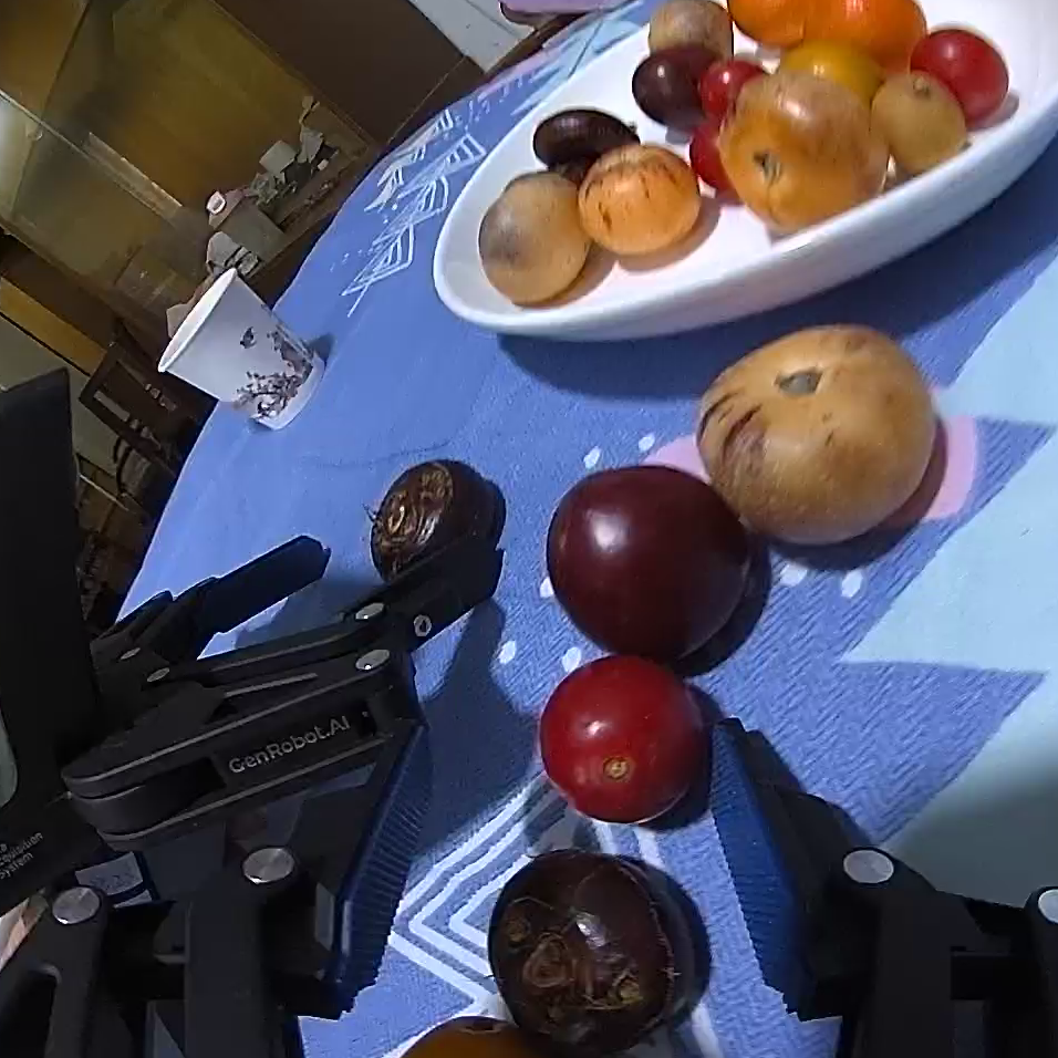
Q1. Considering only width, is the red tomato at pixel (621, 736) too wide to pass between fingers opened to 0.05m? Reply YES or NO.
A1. NO.

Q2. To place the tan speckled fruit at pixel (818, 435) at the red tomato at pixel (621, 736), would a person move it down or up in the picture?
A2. down

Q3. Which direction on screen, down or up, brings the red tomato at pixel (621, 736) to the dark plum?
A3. up

